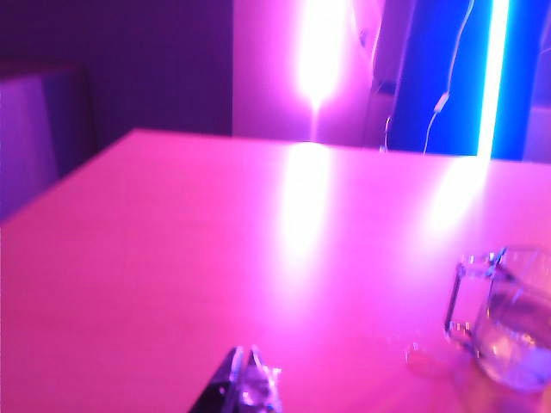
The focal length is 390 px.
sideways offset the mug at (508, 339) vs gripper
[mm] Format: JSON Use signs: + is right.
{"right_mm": 187}
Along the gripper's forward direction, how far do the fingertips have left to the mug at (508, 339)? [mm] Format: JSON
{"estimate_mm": 159}
